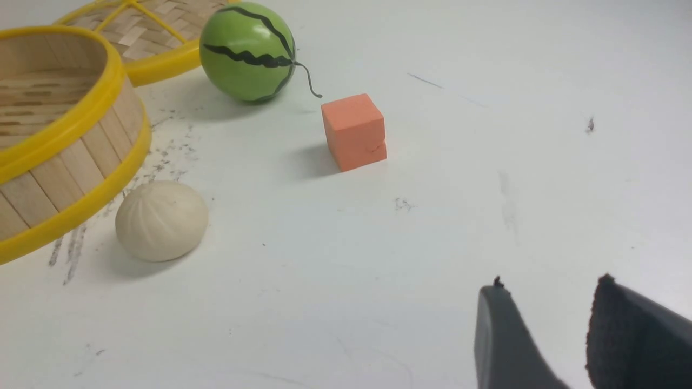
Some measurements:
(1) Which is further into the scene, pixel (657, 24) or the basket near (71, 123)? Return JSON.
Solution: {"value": "pixel (657, 24)"}
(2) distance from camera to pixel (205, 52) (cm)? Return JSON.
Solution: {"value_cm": 37.6}
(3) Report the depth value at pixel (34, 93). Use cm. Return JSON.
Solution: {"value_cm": 41.1}
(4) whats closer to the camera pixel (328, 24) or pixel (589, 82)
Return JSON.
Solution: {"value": "pixel (589, 82)"}
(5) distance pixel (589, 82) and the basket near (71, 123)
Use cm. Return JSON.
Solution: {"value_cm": 37.6}
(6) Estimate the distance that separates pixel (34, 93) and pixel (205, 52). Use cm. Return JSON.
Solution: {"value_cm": 15.9}
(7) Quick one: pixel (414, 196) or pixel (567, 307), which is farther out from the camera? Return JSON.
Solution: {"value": "pixel (414, 196)"}
